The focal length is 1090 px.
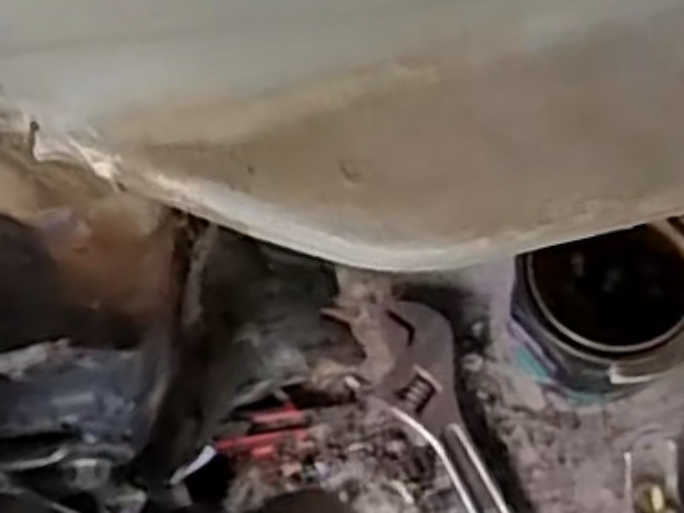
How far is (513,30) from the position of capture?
148 millimetres

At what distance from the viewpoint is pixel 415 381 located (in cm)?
94.3

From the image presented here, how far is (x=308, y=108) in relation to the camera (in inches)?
6.24

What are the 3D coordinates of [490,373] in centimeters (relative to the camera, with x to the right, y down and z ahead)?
(13.2, 10.4, 95.9)

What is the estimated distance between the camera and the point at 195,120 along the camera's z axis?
0.524ft

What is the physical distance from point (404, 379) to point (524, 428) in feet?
0.38

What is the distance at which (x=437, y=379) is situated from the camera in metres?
0.94

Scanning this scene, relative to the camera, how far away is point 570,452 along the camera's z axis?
3.080 feet

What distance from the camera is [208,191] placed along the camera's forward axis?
0.527 ft

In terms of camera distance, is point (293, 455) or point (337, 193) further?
point (293, 455)

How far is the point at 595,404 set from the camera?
0.94m

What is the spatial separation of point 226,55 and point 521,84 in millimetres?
40

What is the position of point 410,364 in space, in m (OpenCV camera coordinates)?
(0.060, 0.095, 0.948)

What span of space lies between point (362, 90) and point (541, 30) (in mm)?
26

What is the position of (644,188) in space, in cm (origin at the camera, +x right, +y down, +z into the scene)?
(4.0, -0.9, 14.0)

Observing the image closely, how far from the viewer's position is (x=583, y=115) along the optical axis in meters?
0.14

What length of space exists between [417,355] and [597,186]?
81.2 centimetres

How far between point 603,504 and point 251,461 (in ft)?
1.00

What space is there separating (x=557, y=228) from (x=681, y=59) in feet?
0.09
